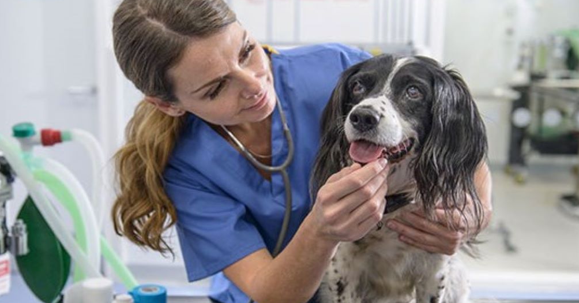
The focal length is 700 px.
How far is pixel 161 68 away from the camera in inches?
50.3

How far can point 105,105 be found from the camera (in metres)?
3.16

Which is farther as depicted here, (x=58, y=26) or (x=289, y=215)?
(x=58, y=26)

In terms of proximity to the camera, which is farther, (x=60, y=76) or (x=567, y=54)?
(x=567, y=54)

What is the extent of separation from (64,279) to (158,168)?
81 centimetres

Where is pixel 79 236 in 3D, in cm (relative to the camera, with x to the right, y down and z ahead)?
(-60, 24, 197)

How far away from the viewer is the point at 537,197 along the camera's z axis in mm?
5246

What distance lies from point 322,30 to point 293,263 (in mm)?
2098

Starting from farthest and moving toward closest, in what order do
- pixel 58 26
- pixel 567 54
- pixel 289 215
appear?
1. pixel 567 54
2. pixel 58 26
3. pixel 289 215

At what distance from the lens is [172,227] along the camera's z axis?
61.4 inches

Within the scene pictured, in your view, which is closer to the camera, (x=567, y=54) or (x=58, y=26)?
(x=58, y=26)

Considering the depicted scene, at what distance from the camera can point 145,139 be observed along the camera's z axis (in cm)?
143

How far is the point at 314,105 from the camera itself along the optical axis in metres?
1.51

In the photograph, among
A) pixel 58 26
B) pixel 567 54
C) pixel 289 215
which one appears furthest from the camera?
pixel 567 54

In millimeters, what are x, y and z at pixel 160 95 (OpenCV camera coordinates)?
(-249, -108, 1338)

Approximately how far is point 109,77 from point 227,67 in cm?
200

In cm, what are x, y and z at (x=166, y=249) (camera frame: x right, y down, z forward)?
(-26, 21, 148)

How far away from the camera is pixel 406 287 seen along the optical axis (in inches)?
53.8

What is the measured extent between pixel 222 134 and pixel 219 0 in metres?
0.32

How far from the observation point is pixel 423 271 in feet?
4.36

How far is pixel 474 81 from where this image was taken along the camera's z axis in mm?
5709

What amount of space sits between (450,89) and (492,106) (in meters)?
4.64

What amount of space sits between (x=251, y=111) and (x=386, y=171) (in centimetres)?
34
